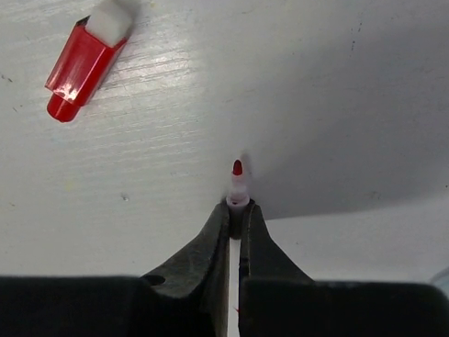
Prompt: Which is the more faraway one, the red pen cap or the thin red pen?
A: the thin red pen
B: the red pen cap
Response: A

Prompt: Work out how long the red pen cap is.
A: 4 cm
B: 3 cm
C: 7 cm
Response: A

